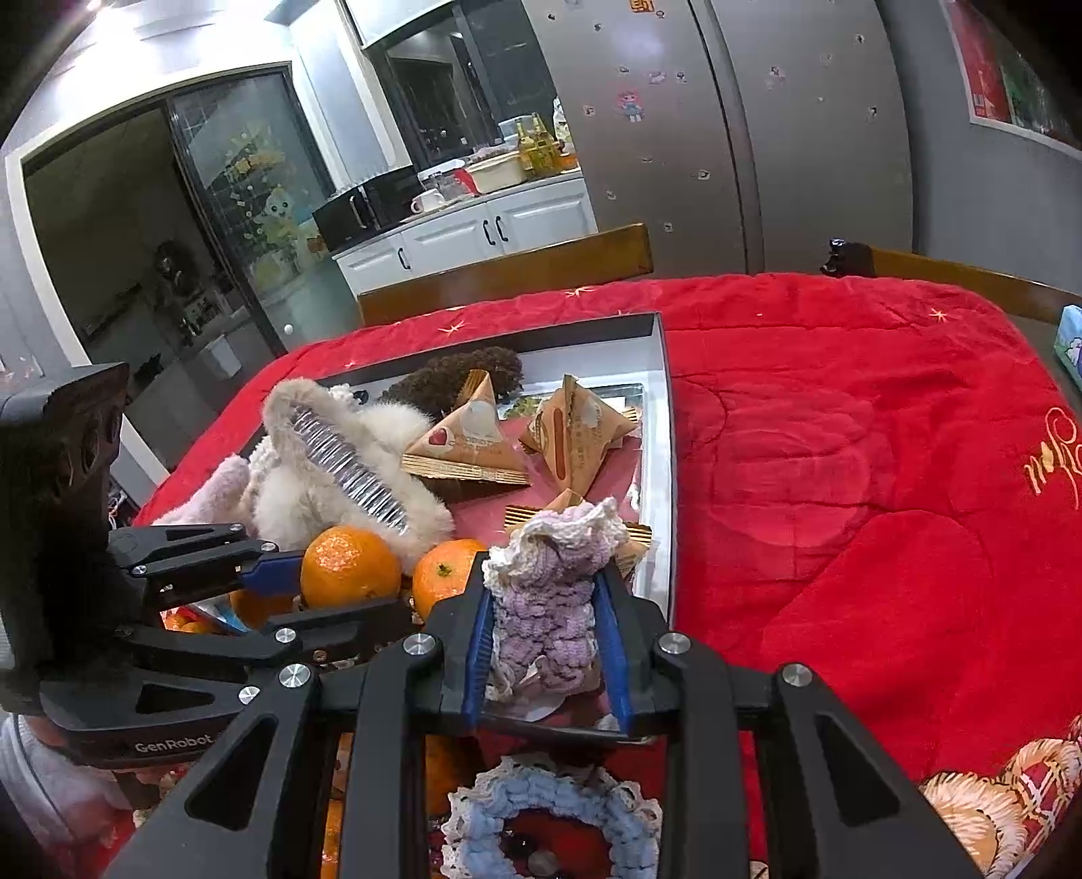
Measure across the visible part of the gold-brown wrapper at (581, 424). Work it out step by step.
Actual size ≈ 3.6 cm
Edge pixels: (549, 467), (601, 399)
Size in the image = √((601 - 549)² + (467 - 399)²) = 86 px
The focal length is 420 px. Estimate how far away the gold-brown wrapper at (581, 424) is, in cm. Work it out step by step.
Distance from the camera = focal length · actual size / size in the image = 420 · 3.6 / 86 = 17.6 cm
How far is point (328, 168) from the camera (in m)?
1.636
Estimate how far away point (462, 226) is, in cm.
146.9
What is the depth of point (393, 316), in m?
0.636
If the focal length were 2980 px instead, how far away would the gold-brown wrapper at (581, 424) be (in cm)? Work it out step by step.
Distance from the camera = focal length · actual size / size in the image = 2980 · 3.6 / 86 = 124.7 cm
